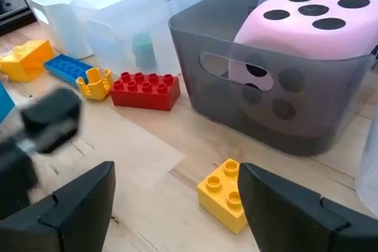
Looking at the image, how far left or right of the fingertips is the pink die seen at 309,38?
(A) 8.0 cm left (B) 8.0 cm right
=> B
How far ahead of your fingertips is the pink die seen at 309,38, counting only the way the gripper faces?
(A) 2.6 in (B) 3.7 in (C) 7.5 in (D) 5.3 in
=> A
